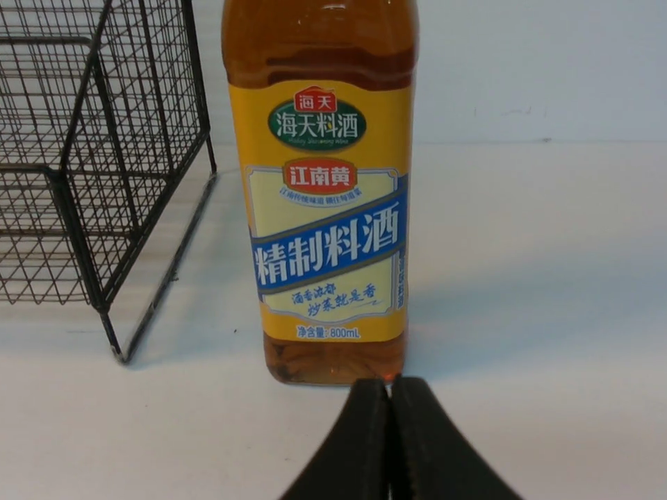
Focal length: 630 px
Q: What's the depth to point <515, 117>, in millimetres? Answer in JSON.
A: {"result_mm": 554}
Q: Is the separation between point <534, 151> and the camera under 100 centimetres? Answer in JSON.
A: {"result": true}
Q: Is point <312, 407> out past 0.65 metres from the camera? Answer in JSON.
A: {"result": false}
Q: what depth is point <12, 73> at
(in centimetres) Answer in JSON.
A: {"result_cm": 55.0}
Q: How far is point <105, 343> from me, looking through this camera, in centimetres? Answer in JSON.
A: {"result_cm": 36.4}
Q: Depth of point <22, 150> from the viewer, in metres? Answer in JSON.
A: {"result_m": 0.556}
